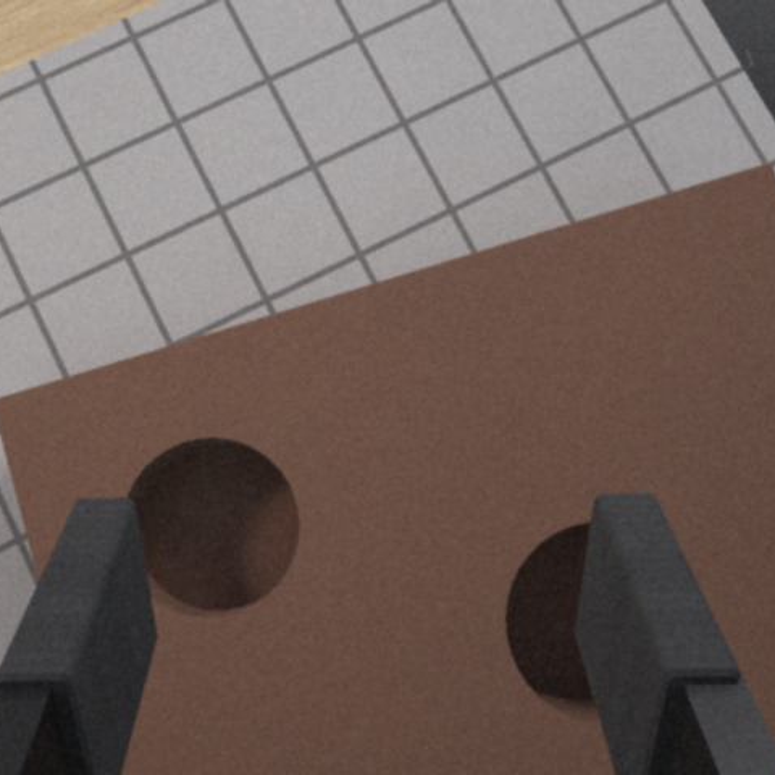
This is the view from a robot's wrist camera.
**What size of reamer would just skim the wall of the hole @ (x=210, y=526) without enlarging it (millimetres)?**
around 42 mm

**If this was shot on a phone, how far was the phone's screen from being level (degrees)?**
around 9 degrees

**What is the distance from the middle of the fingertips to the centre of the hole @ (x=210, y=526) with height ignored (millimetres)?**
around 33 mm

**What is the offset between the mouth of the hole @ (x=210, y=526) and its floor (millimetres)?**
around 17 mm

